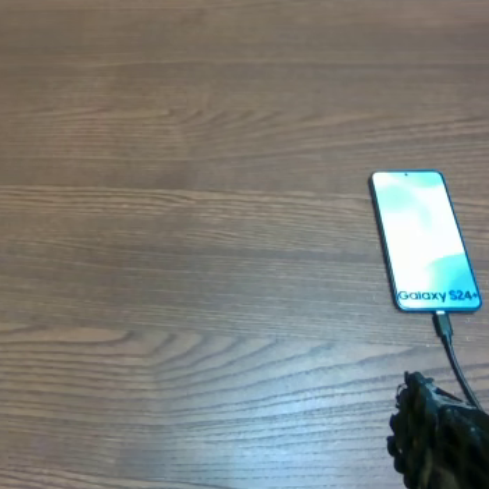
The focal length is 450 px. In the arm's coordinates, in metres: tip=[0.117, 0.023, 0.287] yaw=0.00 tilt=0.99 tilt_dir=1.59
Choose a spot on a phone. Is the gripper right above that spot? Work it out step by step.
Phone: pixel (427, 257)
Going straight down, the gripper lands at: (194, 479)
Error right in the image ≈ 0.221 m
Error up in the image ≈ 0.191 m
Image right, in the arm's axes = (cos(yaw), sin(yaw)) = (cos(0.00), sin(0.00)) = (1.000, 0.000)
Image up, in the arm's axes = (-sin(yaw), cos(yaw)) = (0.000, 1.000)
Move = error right × image right + error up × image up = 0.221 × (1.000, 0.000) + 0.191 × (0.000, 1.000) = (0.221, 0.191) m
Target = tip + move = (0.117, 0.023) + (0.221, 0.191) = (0.338, 0.214) m
Distance to move = √(0.221² + 0.191²) = 0.292 m
Lined up (within 0.02 m)? 0.292 ≥ 0.02, so no
